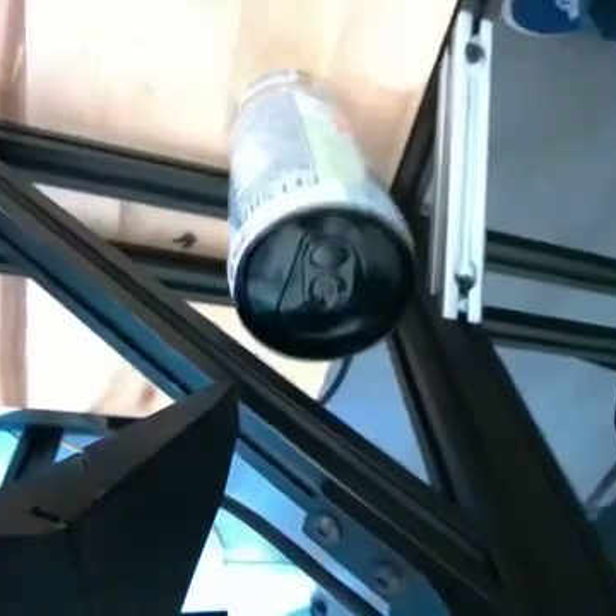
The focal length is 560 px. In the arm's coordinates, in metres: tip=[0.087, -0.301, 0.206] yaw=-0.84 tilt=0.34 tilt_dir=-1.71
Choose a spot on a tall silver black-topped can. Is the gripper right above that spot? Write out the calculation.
Tall silver black-topped can: pixel (319, 262)
Spot straight below the gripper: (364, 249)
Gap right in the image ≈ -0.015 m
Gap up in the image ≈ -0.003 m
Image right, in the arm's axes = (cos(yaw), sin(yaw)) = (cos(-0.84), sin(-0.84)) = (0.667, -0.745)
Image up, in the arm's axes = (-sin(yaw), cos(yaw)) = (0.745, 0.667)
Move = gap right × image right + gap up × image up = -0.015 × (0.667, -0.745) + (-0.003) × (0.745, 0.667) = (-0.012, 0.009) m
Target = tip + move = (0.087, -0.301) + (-0.012, 0.009) = (0.075, -0.292) m
Distance to move = √((-0.012)² + 0.009²) = 0.015 m
Lined up (within 0.02 m)? 0.015 < 0.02, so yes
